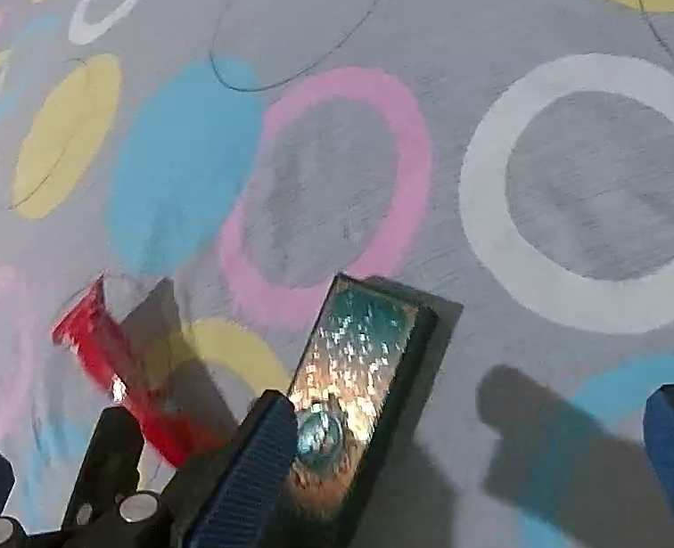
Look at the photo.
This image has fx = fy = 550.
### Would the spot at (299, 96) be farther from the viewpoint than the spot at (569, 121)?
Yes

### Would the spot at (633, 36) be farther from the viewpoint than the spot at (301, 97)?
No

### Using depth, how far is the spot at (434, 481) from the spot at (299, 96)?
16.9 cm

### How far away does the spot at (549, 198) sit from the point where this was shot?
17.8 cm

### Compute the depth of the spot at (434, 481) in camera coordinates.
17.0 cm

